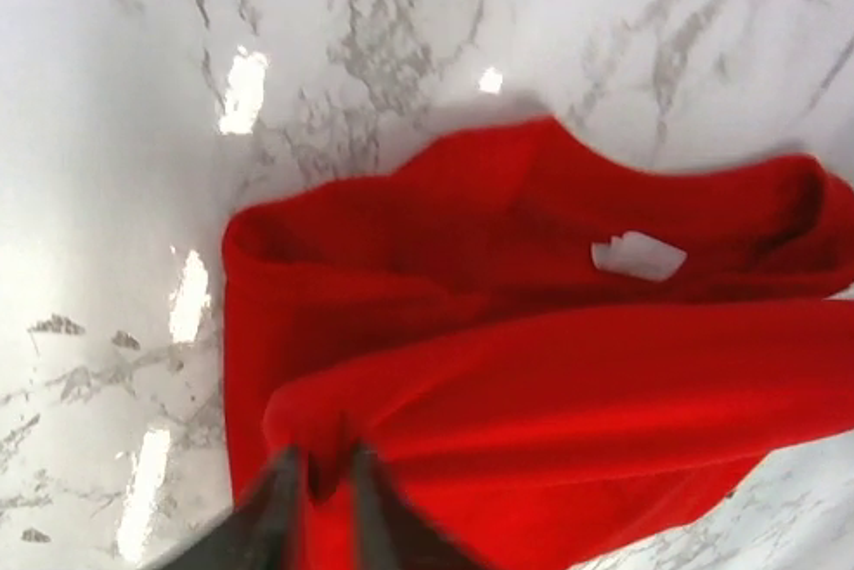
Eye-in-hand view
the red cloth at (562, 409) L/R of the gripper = right
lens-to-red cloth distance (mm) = 184
